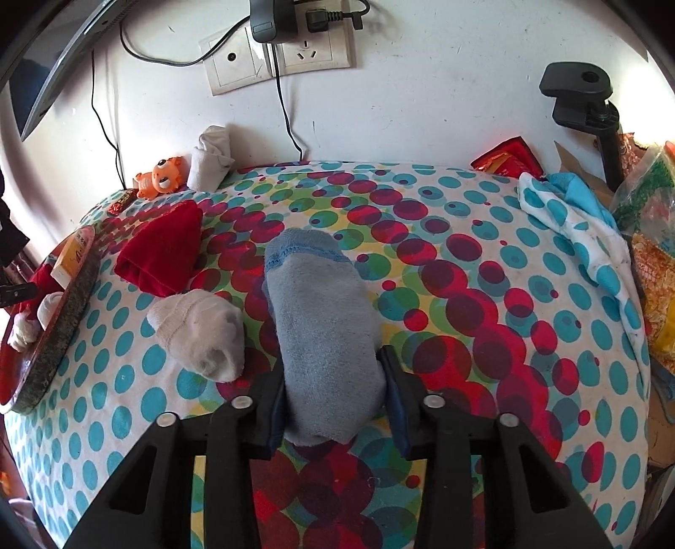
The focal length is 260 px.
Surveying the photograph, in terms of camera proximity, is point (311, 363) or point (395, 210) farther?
point (395, 210)

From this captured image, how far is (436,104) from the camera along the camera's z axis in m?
0.208

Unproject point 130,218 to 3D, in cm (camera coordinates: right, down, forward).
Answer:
(-32.3, -10.7, 30.2)

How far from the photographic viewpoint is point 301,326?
3.96 inches

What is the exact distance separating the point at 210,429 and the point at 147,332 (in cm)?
14.7

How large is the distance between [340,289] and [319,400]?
47 millimetres

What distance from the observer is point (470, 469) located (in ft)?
0.152

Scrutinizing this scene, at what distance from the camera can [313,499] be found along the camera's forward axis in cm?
8.7

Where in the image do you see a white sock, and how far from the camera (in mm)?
[198,338], 111 mm

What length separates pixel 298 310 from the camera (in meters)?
0.103

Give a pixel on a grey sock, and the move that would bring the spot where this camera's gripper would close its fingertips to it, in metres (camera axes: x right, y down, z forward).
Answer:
[325,333], offset (-0.005, -0.019, -0.031)

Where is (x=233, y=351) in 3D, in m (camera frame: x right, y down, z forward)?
(-0.050, 0.031, 0.116)

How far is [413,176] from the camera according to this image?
0.801ft

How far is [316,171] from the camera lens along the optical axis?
10.81 inches

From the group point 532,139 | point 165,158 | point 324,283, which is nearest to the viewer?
point 324,283

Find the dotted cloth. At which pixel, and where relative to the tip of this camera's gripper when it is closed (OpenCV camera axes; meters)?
(485, 270), offset (0.101, -0.047, 0.027)

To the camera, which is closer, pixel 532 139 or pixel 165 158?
pixel 532 139

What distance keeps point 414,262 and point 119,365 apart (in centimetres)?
23.6

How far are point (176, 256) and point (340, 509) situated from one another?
0.196m

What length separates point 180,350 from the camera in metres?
0.111
